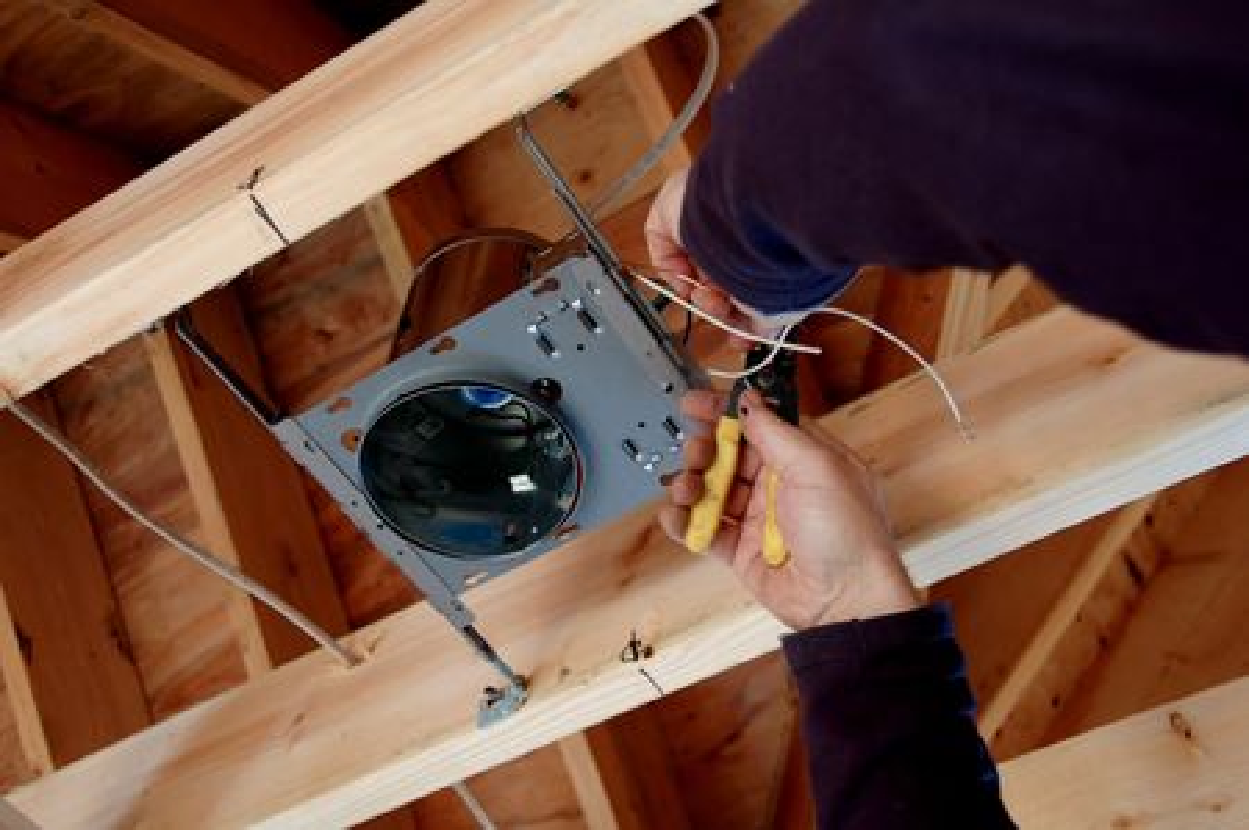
Operator: I want to know how far the yellow handled pliers is from the camera. Don't use digits.
Robot: one hundred twenty-nine centimetres
